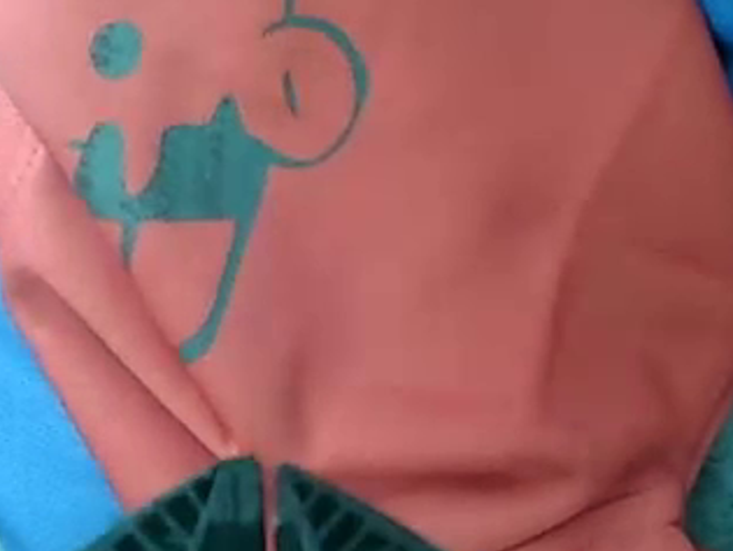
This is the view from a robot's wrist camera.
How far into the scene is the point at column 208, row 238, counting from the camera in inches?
7.4 inches
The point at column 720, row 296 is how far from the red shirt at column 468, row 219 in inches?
1.9 inches
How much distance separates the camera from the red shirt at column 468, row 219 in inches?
7.7 inches
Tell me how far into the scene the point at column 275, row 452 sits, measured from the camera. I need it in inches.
7.3 inches
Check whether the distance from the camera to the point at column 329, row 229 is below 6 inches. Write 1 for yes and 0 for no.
0
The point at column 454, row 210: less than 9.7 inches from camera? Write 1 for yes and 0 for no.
1
